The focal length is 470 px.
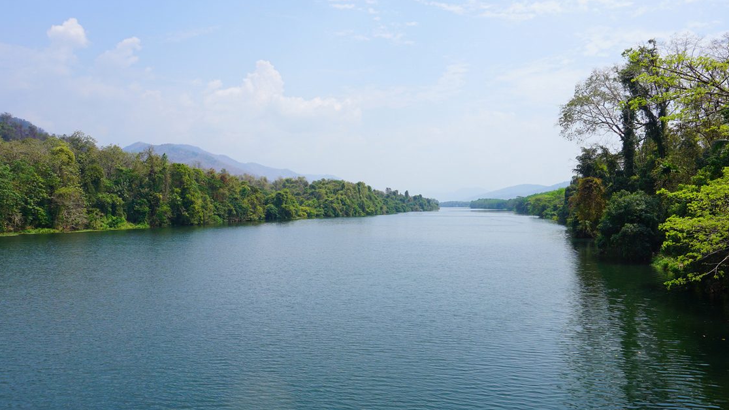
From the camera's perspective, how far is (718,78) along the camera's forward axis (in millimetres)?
12174

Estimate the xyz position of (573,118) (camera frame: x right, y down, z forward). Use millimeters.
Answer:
(21220, -8758, 46226)

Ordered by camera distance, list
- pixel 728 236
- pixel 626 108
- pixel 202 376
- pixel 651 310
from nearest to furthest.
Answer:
pixel 728 236
pixel 202 376
pixel 651 310
pixel 626 108

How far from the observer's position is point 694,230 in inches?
637

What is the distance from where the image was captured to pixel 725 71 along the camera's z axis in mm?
9931

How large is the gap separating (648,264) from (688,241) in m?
22.2

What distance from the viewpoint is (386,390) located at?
14.9 meters

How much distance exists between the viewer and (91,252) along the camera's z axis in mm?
47889

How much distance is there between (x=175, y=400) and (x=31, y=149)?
82.0m

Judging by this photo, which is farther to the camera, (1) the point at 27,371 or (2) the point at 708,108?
(1) the point at 27,371

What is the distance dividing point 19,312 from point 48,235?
52332 mm

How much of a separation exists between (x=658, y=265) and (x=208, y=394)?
35508mm

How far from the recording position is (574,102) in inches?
1796

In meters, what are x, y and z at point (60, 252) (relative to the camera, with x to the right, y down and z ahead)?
(-30.14, 4.69, 47.93)

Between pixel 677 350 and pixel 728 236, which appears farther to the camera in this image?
pixel 677 350

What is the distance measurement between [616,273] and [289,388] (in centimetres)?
2881

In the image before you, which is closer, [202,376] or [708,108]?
[708,108]

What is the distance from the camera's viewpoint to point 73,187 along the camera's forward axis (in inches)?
3034

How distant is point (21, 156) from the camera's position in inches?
2996

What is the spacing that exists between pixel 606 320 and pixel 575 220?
48.7 meters

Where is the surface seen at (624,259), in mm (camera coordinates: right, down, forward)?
(23356, 4887, 40870)

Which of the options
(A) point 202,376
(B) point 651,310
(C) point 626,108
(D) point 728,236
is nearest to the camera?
(D) point 728,236

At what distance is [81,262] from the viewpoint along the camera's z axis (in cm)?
4147
